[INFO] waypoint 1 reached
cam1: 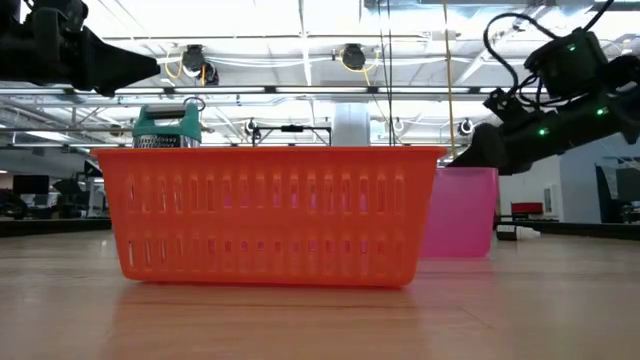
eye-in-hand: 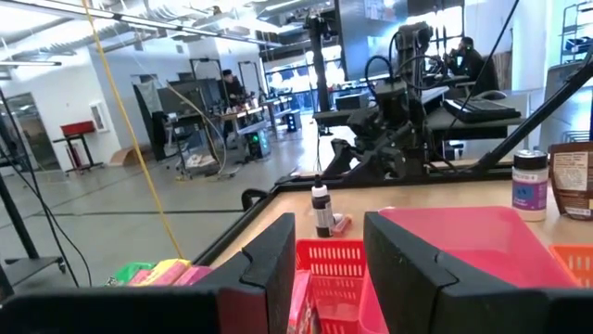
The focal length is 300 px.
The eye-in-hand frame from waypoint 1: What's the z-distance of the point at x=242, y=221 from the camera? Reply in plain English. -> 2.1 feet, roughly.
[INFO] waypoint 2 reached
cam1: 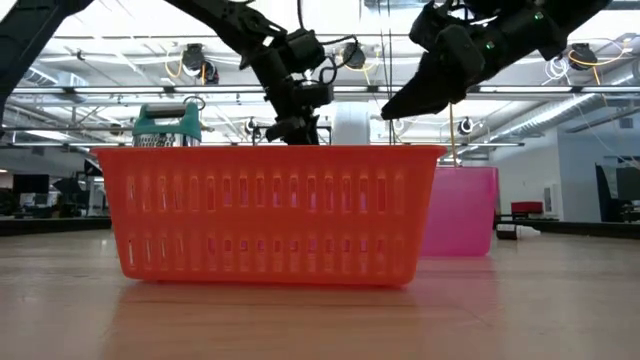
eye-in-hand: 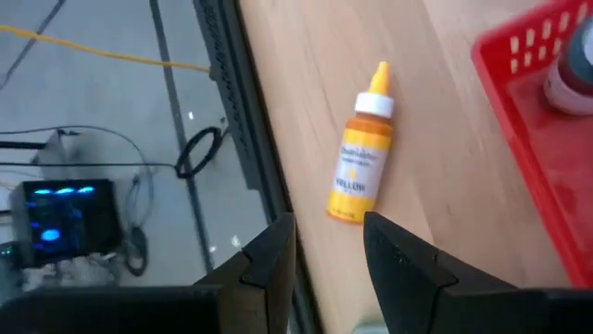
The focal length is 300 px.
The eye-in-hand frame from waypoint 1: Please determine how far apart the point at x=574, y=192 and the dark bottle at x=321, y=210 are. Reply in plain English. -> 1.3 feet
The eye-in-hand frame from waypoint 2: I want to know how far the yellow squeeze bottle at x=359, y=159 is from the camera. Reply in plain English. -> Somewhere near 0.7 feet.
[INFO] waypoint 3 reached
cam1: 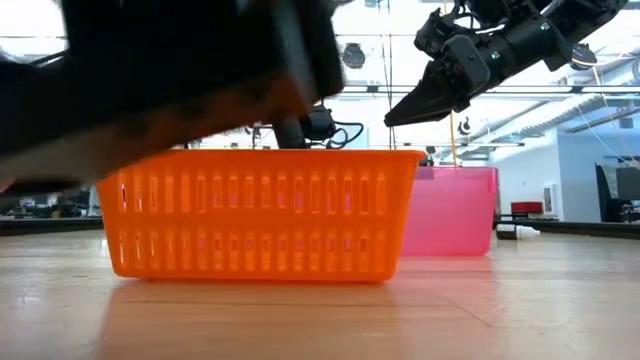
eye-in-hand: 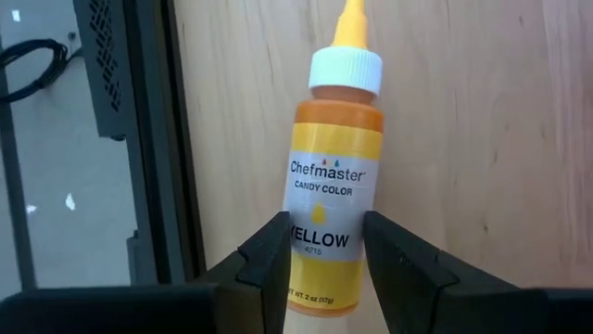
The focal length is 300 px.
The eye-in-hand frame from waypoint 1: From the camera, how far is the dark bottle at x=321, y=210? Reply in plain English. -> Looks like 1.8 feet.
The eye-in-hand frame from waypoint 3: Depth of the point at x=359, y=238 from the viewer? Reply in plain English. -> 0.3 feet or so.
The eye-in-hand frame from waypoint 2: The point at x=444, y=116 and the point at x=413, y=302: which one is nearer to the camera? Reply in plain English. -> Going with the point at x=413, y=302.
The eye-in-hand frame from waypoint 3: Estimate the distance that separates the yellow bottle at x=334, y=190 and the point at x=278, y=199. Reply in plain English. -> Best guess: 0.1 feet.
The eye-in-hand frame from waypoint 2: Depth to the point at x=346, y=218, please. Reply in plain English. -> It's roughly 0.7 feet from the lens.
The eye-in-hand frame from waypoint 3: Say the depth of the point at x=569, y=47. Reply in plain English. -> It's roughly 0.3 feet from the lens.
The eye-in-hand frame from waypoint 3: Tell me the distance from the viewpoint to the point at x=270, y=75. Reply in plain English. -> It's about 0.4 feet away.
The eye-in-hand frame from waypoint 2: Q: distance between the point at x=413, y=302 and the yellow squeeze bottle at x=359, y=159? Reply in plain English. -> Straight line: 0.5 feet.
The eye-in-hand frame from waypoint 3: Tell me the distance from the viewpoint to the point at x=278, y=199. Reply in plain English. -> 0.4 feet or so.
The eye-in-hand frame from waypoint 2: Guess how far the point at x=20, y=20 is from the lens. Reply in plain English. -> Somewhere near 9.8 feet.
